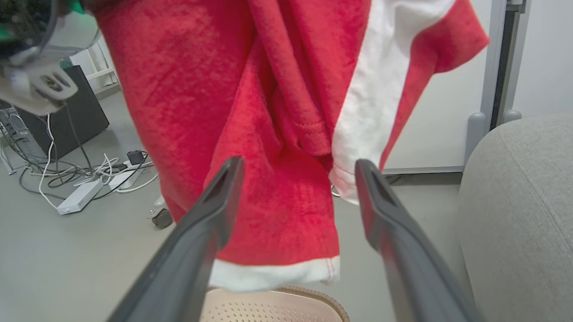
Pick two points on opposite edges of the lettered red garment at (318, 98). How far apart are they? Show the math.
Actual size ≈ 16.4 cm
Opposite edges: (155, 164), (483, 32)
Apparent size = √((483 − 155)² + (164 − 32)²) = 354 px
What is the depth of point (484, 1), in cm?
57.7
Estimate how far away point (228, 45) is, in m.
0.121
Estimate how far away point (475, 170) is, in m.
0.452
